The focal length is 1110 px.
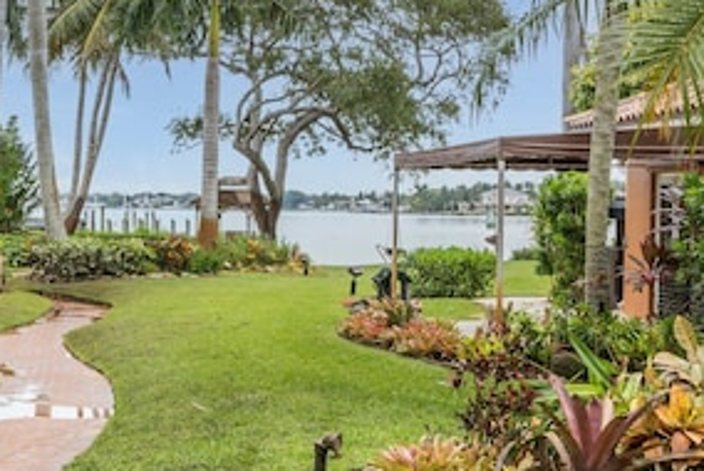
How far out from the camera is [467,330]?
15.6 metres

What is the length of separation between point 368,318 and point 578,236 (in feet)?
16.3

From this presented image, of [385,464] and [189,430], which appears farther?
[189,430]

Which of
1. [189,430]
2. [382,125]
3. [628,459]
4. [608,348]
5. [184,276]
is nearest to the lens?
[628,459]

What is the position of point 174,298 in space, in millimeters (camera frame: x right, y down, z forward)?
(-3192, 1136, 19734)

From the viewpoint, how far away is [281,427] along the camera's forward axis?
8.95 meters

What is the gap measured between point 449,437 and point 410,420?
0.88m

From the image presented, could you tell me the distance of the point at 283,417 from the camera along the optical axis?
934 centimetres

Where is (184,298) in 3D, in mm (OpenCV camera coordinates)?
(-2998, 1130, 19645)

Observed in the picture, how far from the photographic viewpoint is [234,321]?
16013 mm

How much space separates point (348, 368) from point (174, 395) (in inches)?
85.8

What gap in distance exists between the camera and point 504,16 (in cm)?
3189

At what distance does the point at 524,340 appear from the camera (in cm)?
1188

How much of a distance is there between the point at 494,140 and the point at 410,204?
7234 millimetres

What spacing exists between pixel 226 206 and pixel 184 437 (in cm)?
2648

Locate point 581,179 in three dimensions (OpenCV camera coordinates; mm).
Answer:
(3789, -939, 19020)

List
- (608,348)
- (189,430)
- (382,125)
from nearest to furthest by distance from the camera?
(189,430)
(608,348)
(382,125)

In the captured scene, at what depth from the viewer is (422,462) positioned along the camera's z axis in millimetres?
7188

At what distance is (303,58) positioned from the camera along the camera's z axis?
32004 mm

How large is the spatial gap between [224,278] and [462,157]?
10212mm

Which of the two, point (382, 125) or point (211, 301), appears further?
point (382, 125)

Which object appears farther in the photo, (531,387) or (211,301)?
(211,301)

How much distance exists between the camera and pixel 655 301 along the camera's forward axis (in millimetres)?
14439
